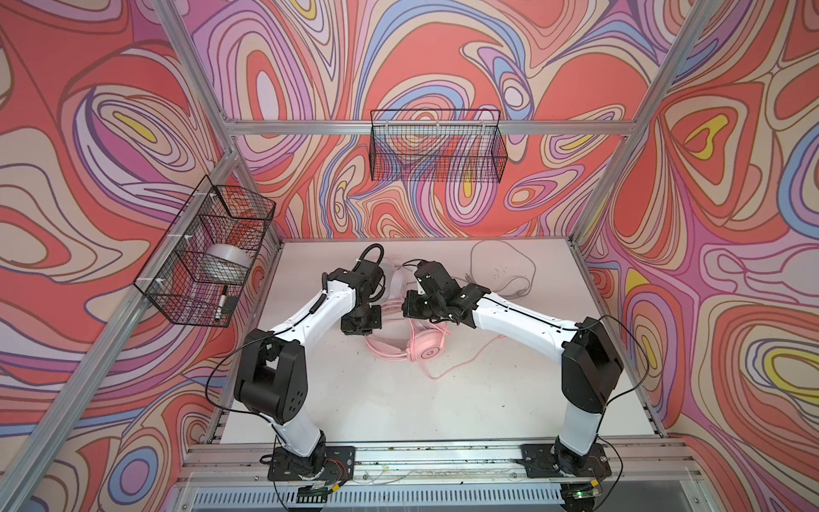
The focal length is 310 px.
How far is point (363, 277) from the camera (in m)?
0.648
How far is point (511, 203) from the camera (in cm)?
117.8
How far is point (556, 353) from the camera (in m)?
0.501
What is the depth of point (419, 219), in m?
1.221
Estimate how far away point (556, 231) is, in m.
1.289
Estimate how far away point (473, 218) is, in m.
1.223
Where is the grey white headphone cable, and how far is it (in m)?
(534, 273), 1.141 m
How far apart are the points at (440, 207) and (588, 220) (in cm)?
57.8
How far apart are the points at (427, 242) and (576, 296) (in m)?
0.579
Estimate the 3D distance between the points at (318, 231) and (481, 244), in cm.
65.3
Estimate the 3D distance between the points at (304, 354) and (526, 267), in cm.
91.9
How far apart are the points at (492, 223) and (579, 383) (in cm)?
84.9
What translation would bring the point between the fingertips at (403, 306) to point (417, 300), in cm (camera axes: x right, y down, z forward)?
3.8, -2.7, -9.6
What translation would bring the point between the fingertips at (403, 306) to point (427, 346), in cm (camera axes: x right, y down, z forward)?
6.3, 9.2, -7.1
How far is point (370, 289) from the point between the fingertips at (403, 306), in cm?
19.9
